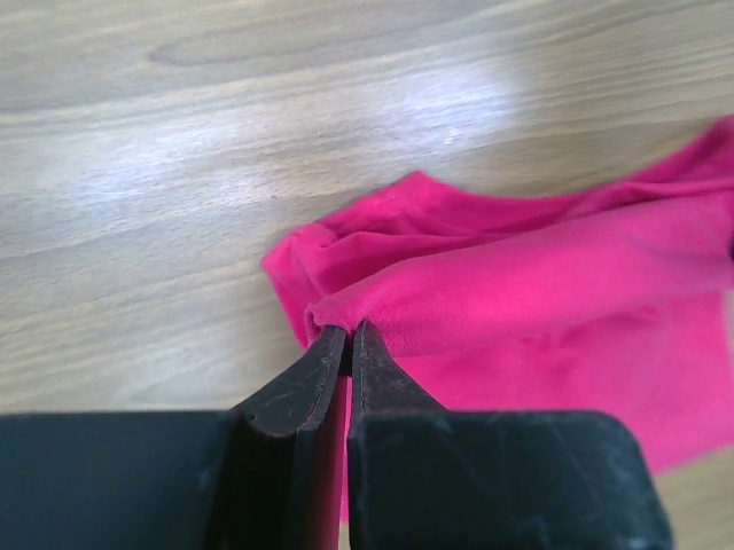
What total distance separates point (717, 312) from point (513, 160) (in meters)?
0.147

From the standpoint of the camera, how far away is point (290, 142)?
0.199 meters

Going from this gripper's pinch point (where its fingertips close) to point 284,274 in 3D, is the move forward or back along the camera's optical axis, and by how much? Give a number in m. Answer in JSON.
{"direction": "forward", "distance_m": 0.055}

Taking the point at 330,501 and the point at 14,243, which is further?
the point at 14,243

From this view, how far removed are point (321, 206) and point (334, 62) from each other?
0.205 feet

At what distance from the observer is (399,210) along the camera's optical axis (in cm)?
20.7

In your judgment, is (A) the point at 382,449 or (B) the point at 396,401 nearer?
(A) the point at 382,449

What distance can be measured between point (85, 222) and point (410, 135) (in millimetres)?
149

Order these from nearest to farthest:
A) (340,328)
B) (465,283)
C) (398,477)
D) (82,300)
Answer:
1. (398,477)
2. (340,328)
3. (465,283)
4. (82,300)

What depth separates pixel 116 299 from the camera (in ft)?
0.667

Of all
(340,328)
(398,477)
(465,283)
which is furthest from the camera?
(465,283)

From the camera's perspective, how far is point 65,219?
0.631 feet

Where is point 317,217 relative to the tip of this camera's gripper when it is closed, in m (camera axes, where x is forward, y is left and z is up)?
(0.059, 0.019, 0.046)

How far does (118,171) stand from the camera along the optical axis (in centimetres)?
19.1

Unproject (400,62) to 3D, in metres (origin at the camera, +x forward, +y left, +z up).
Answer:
(0.198, -0.014, 0.097)

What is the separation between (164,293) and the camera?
0.675 ft

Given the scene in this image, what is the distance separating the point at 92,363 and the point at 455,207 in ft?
0.611

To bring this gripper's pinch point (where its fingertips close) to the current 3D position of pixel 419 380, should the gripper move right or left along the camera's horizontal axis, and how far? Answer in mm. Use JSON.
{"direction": "right", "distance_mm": 29}

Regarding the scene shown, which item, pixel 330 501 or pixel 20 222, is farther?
pixel 20 222

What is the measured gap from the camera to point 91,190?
191 mm

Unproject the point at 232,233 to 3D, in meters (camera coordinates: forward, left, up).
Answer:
(0.204, 0.063, 0.022)

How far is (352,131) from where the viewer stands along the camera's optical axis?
7.93 inches

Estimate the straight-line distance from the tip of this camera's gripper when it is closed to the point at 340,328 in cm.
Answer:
1.5

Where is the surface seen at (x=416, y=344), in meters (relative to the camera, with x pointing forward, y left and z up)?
(0.168, -0.017, -0.023)

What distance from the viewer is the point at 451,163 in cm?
21.1

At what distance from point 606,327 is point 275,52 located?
206mm

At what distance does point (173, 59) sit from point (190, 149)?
0.037 m
